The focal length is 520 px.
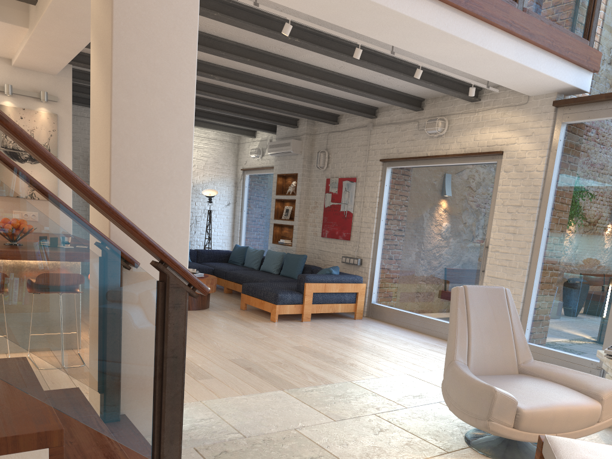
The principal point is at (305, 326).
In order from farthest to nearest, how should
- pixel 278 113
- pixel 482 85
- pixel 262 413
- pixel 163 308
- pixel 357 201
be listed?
1. pixel 278 113
2. pixel 357 201
3. pixel 482 85
4. pixel 262 413
5. pixel 163 308

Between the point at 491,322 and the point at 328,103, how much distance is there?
15.3 feet

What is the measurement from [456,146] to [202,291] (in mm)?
5344

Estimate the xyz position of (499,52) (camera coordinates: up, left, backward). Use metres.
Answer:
(2.33, -1.65, -4.42)

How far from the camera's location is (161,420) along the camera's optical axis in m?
2.07

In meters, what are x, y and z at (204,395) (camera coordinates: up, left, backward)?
(-0.52, 0.75, -3.88)

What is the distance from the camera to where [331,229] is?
848cm

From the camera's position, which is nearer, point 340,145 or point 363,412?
point 363,412

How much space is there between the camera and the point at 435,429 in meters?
3.62

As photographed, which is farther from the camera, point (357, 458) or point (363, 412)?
point (363, 412)

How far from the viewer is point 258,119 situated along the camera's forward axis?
8440mm

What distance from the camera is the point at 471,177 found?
6372mm

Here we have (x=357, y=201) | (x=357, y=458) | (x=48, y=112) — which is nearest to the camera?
(x=357, y=458)

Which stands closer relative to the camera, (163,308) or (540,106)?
(163,308)

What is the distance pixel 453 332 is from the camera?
11.7ft

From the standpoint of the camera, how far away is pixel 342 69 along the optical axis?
5.84 metres

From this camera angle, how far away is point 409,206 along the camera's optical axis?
7227 millimetres

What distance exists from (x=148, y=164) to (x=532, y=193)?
438 centimetres

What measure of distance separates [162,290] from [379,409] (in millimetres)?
2357

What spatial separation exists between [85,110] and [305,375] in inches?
292

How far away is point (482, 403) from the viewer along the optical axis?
2933 mm

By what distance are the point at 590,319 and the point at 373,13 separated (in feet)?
11.7

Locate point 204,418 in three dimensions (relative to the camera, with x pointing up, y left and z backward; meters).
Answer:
(-0.61, 0.67, -3.46)
